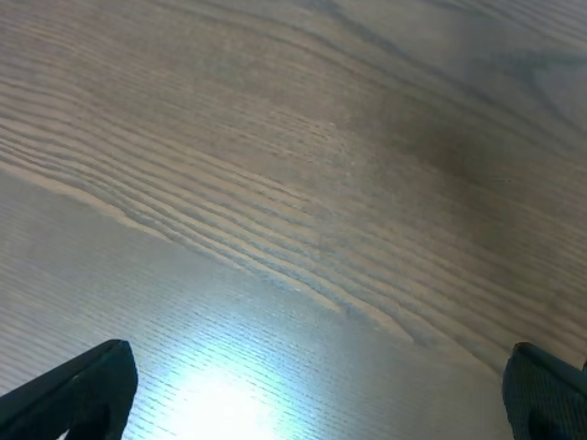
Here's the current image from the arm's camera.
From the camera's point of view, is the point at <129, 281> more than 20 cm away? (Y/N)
Y
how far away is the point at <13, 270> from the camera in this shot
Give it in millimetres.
about 355 mm
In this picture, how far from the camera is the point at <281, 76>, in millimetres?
about 355 mm
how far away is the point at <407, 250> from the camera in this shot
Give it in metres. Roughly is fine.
about 0.33 m
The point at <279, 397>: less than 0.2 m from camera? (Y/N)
N
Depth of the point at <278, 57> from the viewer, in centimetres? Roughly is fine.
about 36 cm
